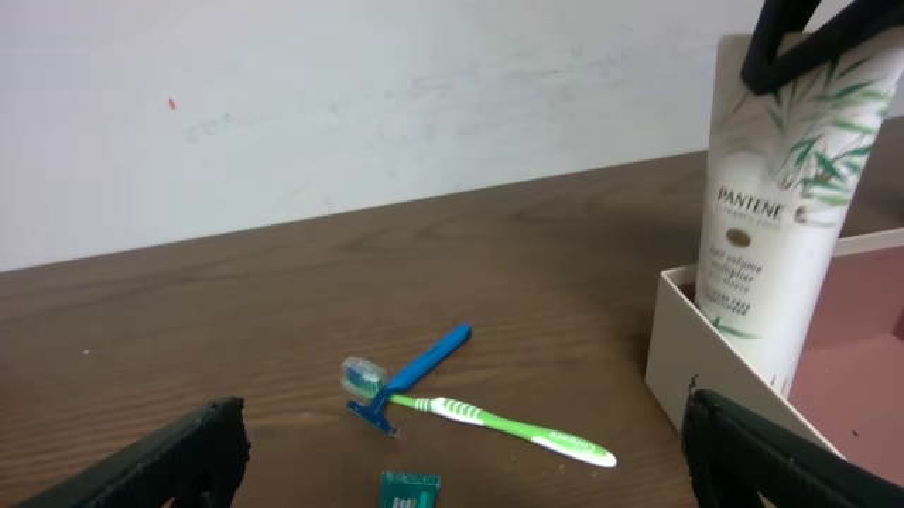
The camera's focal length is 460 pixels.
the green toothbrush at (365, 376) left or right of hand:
Left
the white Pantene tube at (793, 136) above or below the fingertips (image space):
Above
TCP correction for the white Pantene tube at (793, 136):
Right: 138 mm, up: 34 mm
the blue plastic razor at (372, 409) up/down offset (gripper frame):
Down: 156 mm
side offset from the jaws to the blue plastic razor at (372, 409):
Left: 56 mm
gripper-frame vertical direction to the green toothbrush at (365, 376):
Down
